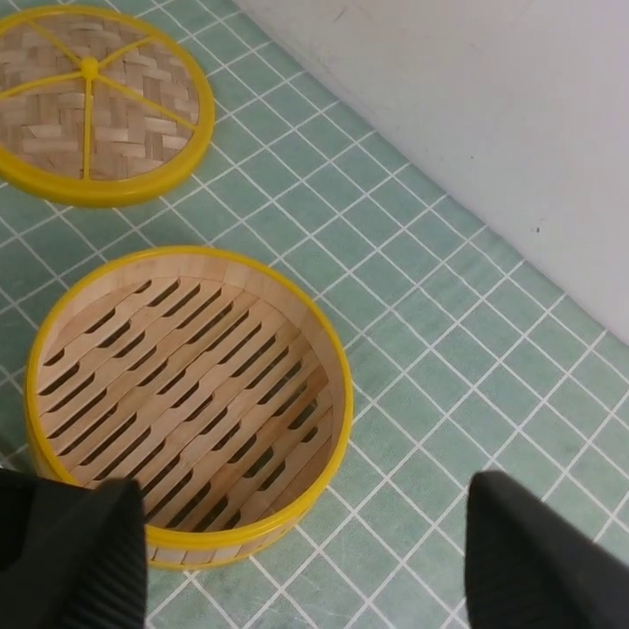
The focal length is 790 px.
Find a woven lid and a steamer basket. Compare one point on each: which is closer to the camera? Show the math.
Woven lid: pixel (82, 94), depth ≈ 69.1 cm
Steamer basket: pixel (190, 383), depth ≈ 58.2 cm
Compare the depths: 58.2 < 69.1
Closer to the camera: steamer basket
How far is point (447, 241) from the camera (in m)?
0.741
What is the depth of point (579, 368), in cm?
69.9
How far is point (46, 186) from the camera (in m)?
0.659
